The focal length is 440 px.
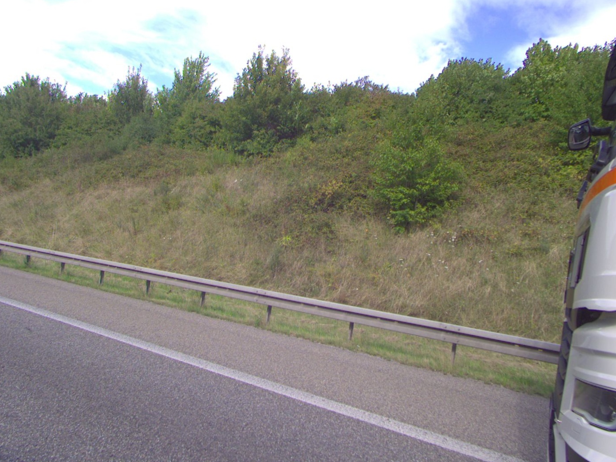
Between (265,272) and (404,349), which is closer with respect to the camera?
(404,349)

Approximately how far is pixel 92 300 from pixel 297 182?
1165cm

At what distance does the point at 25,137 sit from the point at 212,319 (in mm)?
36689

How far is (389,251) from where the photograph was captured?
48.4 ft

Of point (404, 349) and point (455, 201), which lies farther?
point (455, 201)

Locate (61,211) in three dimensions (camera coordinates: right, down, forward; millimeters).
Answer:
(-13407, -1051, 23273)

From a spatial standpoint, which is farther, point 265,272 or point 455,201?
point 455,201

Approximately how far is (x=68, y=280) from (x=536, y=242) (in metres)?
14.0

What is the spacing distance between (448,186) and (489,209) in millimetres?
1912

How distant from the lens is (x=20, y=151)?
37.4 metres

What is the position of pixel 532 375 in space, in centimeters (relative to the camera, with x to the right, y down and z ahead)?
(445, 277, 875)

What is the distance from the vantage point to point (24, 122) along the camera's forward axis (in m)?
38.1

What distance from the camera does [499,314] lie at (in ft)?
36.3

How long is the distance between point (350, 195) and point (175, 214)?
842 centimetres

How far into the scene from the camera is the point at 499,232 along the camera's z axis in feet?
47.2

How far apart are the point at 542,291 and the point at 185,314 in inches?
360

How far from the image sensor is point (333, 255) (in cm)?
1503

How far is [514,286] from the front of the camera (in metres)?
12.2

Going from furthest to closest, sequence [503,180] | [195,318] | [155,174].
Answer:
[155,174] → [503,180] → [195,318]

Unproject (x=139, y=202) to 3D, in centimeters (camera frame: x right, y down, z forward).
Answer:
(-881, -144, 2254)

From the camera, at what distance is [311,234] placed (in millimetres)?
15617

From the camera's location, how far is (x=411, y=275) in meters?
13.2

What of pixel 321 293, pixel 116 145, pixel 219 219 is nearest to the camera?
pixel 321 293
